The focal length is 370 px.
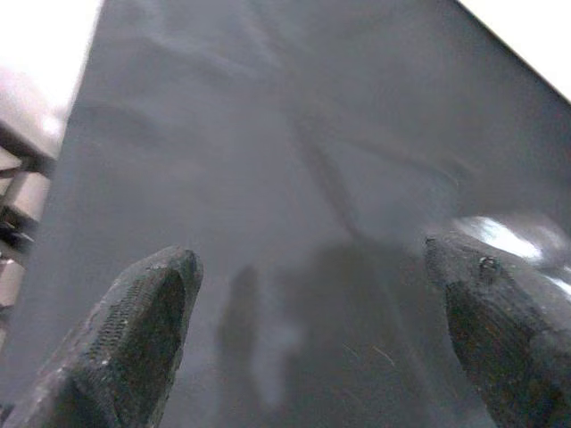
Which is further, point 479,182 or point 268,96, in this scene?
point 268,96

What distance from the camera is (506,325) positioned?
68 millimetres

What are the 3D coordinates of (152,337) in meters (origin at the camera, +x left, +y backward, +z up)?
(0.027, -0.073, -0.025)

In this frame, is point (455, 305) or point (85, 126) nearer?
point (455, 305)

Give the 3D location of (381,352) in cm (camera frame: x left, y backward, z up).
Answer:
(-3.5, -14.0, -5.4)

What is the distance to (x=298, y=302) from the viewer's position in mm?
162

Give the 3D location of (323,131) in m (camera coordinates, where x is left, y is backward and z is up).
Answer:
(-0.020, -0.214, 0.048)

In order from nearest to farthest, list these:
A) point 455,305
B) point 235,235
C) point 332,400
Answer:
point 455,305
point 332,400
point 235,235

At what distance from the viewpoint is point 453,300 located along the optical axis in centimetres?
8.6

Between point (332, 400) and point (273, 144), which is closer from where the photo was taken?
point (332, 400)

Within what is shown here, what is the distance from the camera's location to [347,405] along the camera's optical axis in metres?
0.134

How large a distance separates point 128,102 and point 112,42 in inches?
3.92

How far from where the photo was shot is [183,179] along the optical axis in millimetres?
214

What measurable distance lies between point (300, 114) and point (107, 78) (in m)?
0.174

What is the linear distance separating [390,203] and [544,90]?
107 millimetres

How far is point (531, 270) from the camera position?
0.072 meters

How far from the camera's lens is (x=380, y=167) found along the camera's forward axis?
192mm

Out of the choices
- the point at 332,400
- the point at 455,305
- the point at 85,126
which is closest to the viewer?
the point at 455,305

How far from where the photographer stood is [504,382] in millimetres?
70

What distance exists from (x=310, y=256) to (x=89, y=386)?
12.2 cm

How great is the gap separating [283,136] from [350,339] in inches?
4.83

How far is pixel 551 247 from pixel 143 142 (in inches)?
9.09

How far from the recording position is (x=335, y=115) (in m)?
0.220
